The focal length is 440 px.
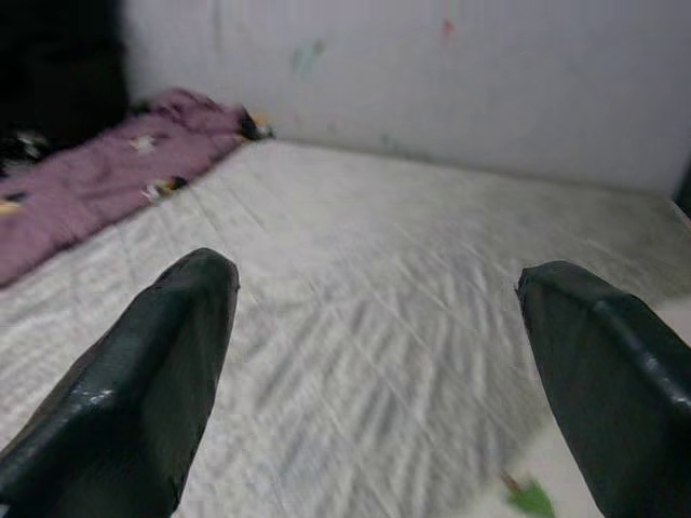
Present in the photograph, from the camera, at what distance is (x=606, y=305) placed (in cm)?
7.2

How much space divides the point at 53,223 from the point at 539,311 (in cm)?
100.7

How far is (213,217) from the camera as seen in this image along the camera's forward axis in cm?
98.4

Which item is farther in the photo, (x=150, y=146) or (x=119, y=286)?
(x=150, y=146)

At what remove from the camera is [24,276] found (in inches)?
30.38

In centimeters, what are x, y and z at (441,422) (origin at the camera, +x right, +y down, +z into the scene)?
(11.9, 20.7, 54.7)

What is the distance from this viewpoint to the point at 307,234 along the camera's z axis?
93.3cm

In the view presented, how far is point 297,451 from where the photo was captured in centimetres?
50.3

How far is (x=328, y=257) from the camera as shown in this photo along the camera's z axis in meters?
0.858

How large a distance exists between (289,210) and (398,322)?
17.27 inches

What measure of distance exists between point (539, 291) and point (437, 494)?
45.1 centimetres

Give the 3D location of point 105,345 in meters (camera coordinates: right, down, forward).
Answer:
(-0.033, 0.012, 0.061)

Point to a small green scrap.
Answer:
(529, 500)

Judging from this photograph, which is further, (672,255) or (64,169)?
(64,169)

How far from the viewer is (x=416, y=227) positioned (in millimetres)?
981

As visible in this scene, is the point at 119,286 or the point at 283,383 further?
the point at 119,286

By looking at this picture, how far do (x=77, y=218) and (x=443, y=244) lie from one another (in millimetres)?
761

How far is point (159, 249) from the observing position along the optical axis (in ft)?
2.831
